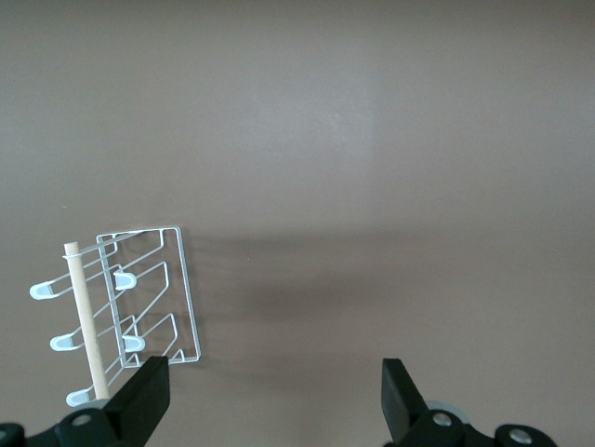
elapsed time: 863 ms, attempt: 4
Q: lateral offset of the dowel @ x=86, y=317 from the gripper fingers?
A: left 9.4 inches
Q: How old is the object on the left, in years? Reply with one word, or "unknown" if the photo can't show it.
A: Unknown
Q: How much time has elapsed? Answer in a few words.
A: 863 ms
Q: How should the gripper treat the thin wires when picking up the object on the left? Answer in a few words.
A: Grip gently to avoid bending them.
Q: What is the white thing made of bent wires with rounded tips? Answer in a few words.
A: A small wire rack.
